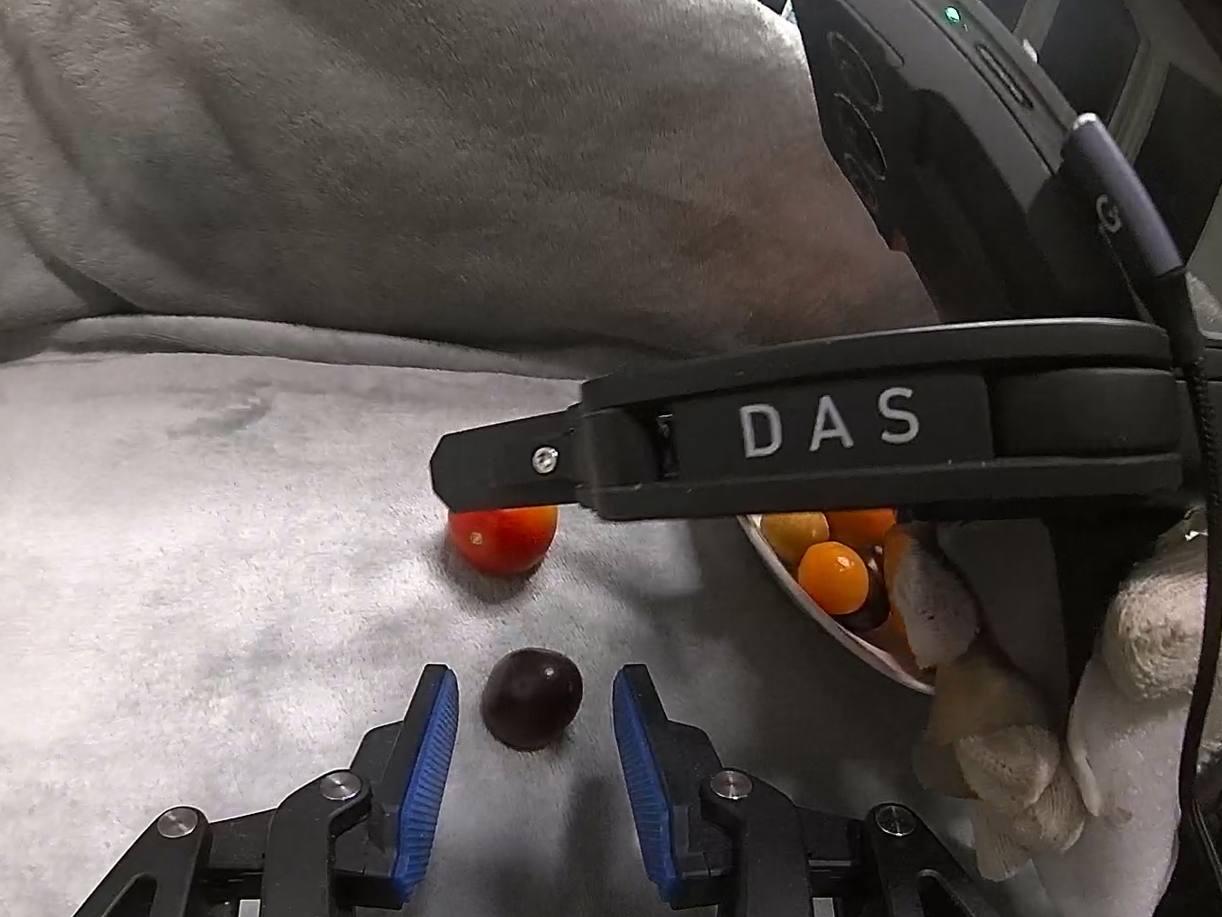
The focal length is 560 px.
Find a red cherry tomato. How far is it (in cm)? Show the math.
Pixel: (509, 542)
Edge pixels: (455, 545), (551, 539)
Apparent size = √((551 − 455)² + (545 − 539)²) = 96 px
Physical size ≈ 2.7 cm
Depth = focal length × physical size ÷ apparent size = 560 × 2.7 ÷ 96 = 15.8 cm
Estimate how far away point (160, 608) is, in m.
0.121
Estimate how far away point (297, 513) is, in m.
0.154
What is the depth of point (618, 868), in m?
0.117
